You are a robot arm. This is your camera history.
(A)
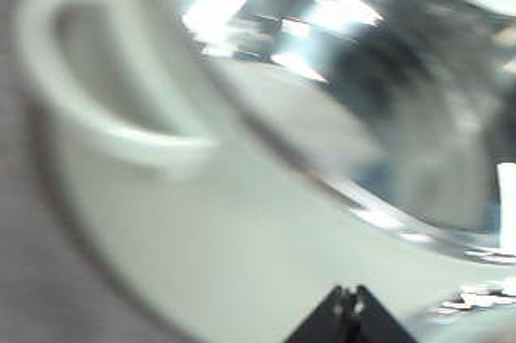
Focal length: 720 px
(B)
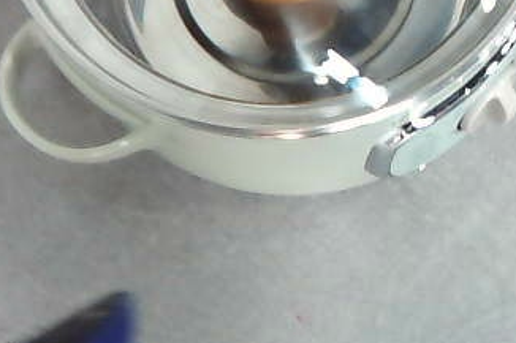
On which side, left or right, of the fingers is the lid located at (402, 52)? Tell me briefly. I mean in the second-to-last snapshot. I'd say right.
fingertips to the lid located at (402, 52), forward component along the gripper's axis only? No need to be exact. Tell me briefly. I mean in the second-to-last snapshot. That'd be 0.30 meters.
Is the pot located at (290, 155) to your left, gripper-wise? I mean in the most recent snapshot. yes
